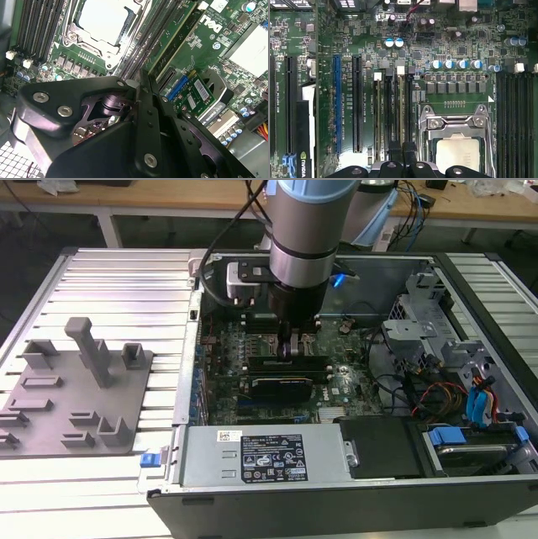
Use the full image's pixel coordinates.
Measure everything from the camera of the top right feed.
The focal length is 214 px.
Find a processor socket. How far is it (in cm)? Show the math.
Pixel: (456, 144)
Edge pixels: (416, 139), (492, 141)
Size in the image = √((492 − 416)² + (141 − 139)²) = 76 px
True size ≈ 7.5 cm
Distance = focal length × true size / size in the image = 214 × 7.5 / 76 = 21.1 cm
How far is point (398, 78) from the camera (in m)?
0.202
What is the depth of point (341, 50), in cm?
20.3
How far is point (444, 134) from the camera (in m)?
0.204
